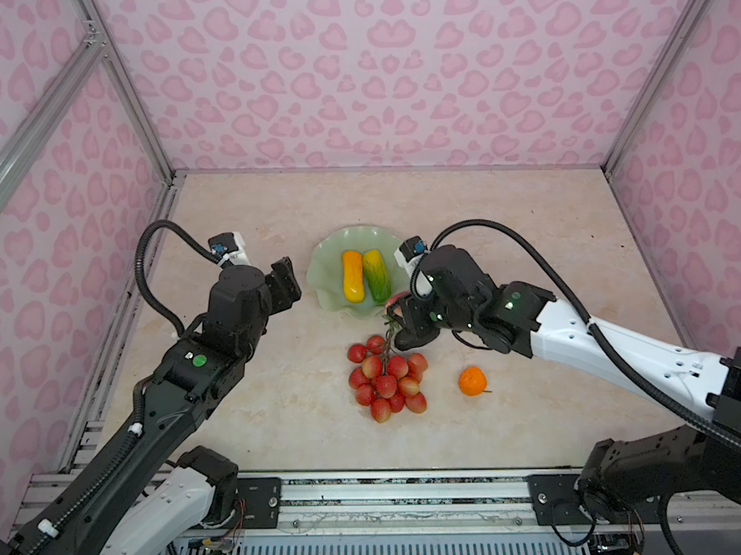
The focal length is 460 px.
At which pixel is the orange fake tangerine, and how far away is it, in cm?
(472, 381), 83.8 cm
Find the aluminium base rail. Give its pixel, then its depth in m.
(372, 513), 0.739 m
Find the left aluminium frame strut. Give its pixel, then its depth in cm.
(90, 48), 90.9 cm
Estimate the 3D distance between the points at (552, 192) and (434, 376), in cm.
59.1
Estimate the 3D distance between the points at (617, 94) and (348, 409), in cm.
92.7
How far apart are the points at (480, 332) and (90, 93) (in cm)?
88.8
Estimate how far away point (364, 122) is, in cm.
115.8
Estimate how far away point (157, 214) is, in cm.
120.1
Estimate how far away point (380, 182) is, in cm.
121.0
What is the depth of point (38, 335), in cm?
81.0
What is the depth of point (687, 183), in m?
1.00
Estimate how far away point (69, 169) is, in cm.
89.1
